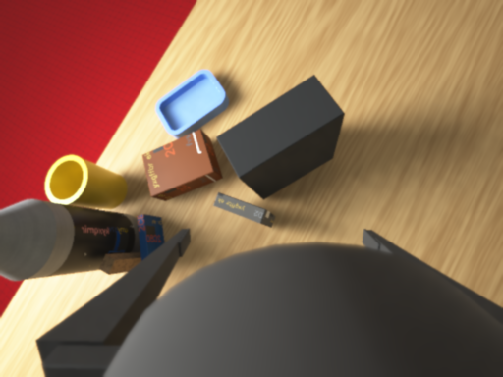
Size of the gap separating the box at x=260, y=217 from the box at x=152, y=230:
8.7cm
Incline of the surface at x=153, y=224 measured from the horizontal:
90 degrees
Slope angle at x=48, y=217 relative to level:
59 degrees
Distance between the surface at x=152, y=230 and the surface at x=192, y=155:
9.2cm
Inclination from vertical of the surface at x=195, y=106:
90 degrees
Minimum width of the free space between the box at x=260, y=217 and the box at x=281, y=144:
1.2cm
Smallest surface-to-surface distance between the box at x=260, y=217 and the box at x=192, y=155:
3.4cm
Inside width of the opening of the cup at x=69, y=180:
4.4cm
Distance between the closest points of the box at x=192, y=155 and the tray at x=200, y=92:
1.5cm
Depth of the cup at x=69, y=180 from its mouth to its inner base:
6.0cm
